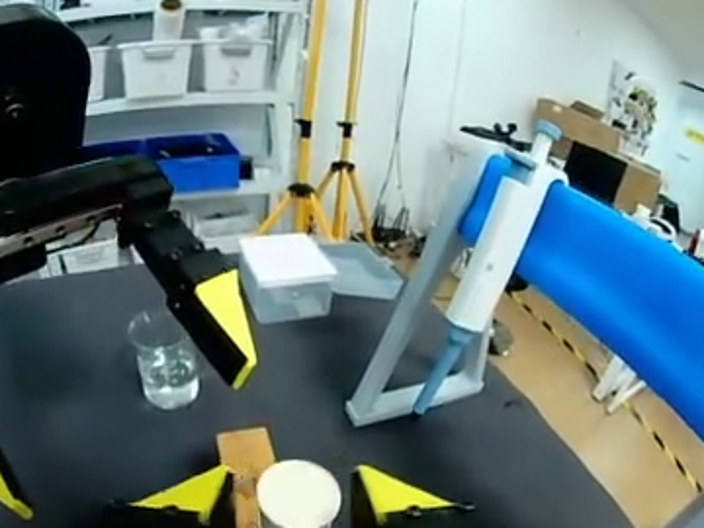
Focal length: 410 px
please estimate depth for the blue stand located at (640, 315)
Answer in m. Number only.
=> 0.18
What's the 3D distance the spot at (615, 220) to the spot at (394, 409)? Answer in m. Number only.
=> 0.28
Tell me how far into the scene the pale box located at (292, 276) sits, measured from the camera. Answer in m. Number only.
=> 0.50
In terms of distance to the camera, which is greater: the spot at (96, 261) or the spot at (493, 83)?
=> spot at (493, 83)
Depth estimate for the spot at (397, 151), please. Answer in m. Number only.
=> 2.67
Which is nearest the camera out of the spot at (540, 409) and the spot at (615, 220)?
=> spot at (615, 220)
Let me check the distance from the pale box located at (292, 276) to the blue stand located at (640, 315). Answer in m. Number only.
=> 0.39
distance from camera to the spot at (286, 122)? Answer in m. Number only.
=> 2.16
